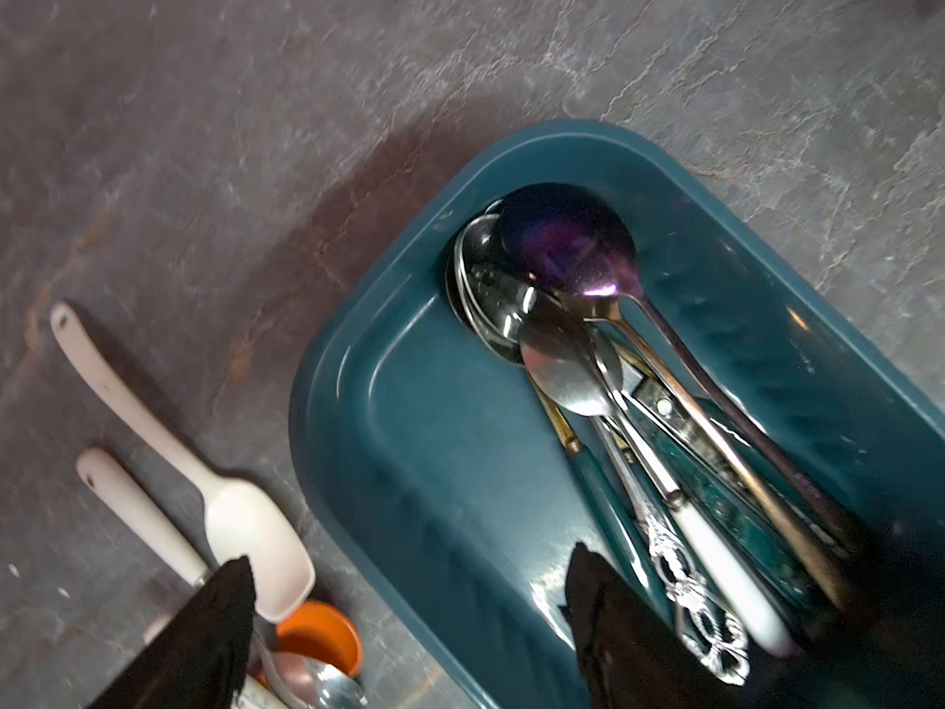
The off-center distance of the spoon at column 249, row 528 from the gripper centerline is 7.7 centimeters left.
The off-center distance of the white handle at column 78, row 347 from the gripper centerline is 16.4 centimeters left.
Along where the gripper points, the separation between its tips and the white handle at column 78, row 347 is 12.8 centimeters.
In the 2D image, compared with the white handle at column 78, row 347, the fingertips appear lower.
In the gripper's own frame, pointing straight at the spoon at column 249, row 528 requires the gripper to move down.
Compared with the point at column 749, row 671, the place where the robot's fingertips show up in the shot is higher.
